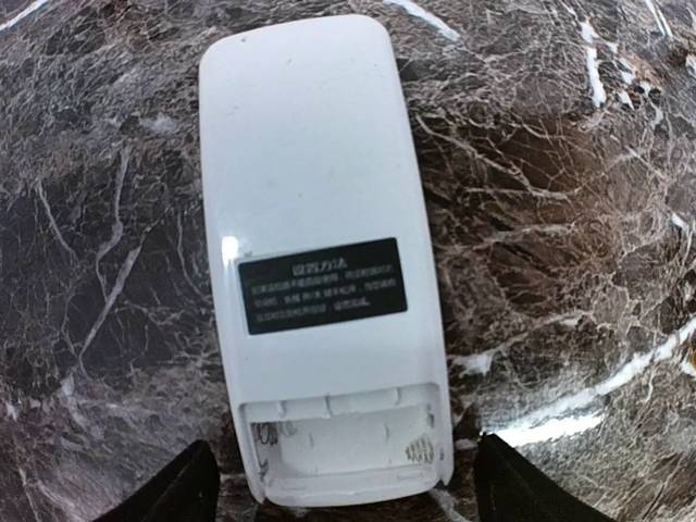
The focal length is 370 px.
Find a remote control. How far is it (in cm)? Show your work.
Location: (314, 249)
Edge pixels: (211, 277), (432, 249)
Apparent size = √((432 - 211)² + (277 - 249)²) = 223 px
True size ≈ 5.2 cm
Distance = focal length × true size / apparent size = 370 × 5.2 / 223 = 8.6 cm
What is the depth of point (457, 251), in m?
0.10
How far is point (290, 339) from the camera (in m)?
0.08
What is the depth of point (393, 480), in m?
0.09
